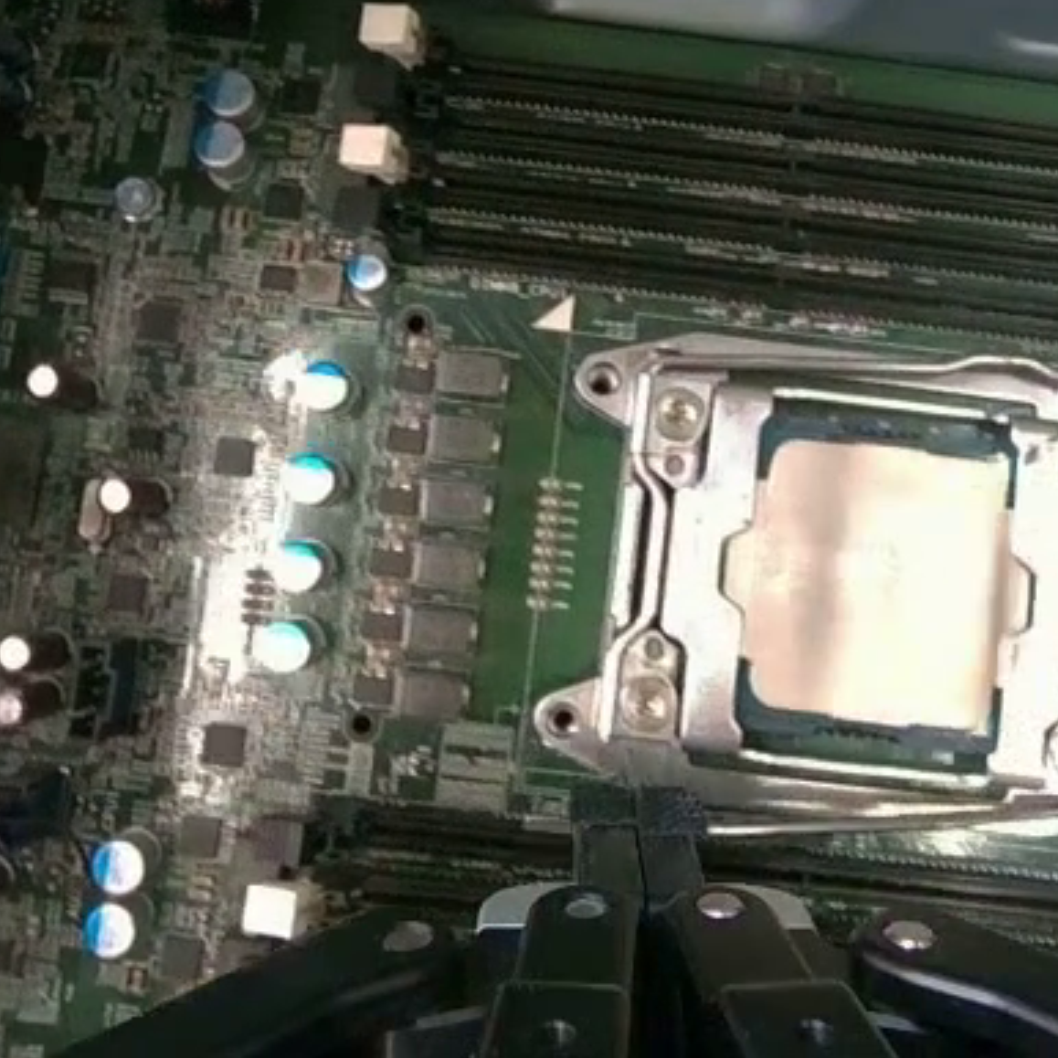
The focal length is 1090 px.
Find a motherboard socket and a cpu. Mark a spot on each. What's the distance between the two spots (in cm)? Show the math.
Motherboard socket: at (640, 566), depth ≈ 17.7 cm
Cpu: at (864, 593), depth ≈ 17.4 cm
Offset in the image plane ≈ 3.6 cm
Depth offset = 17.7 - 17.4 = 0.3 cm
Total distance = √(offset in the image plane² + depth offset²) = √(3.6² + 0.3²) = 3.6 cm
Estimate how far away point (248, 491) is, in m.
0.181
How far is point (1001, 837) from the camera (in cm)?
17.6
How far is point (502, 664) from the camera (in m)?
0.179
